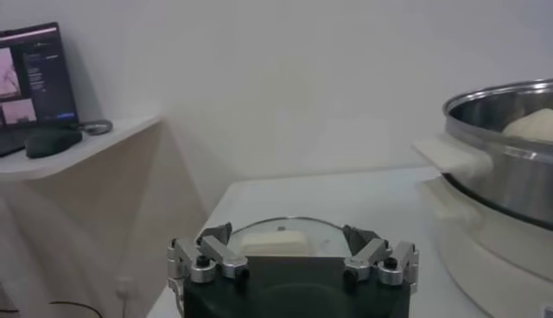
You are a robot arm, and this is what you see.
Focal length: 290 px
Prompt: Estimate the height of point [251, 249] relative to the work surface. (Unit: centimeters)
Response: 6.2

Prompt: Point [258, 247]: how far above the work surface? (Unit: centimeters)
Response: 6.5

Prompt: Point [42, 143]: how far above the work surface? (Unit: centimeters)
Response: 22.1

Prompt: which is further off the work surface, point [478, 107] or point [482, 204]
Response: point [478, 107]

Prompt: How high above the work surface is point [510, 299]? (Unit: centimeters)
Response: 5.5

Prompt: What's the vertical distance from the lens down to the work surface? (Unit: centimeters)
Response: 32.5

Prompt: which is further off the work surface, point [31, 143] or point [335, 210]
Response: point [31, 143]

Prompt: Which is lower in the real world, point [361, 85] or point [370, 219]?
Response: point [370, 219]

